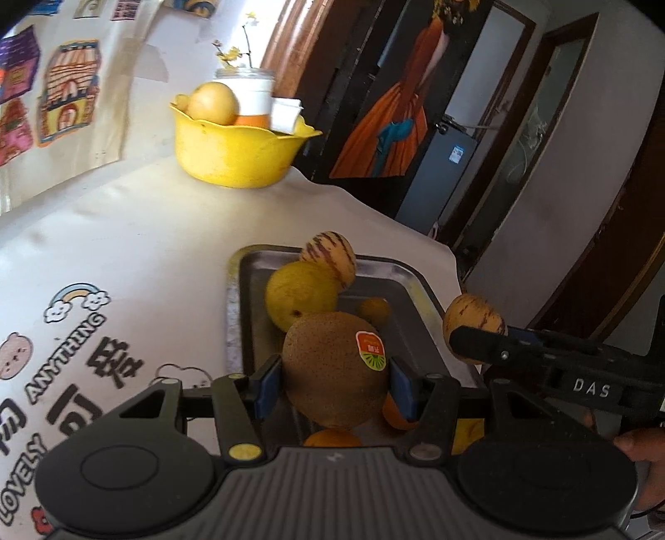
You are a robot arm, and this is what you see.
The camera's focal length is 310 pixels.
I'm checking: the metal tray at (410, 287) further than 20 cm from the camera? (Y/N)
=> Y.
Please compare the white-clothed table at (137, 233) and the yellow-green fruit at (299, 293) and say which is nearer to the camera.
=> yellow-green fruit
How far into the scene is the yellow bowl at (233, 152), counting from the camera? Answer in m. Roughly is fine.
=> 0.33
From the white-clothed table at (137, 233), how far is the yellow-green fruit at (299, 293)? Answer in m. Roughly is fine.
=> 0.19
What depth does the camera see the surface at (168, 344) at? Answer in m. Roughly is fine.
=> 0.19
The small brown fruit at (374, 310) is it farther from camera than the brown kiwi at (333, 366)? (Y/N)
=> Y.
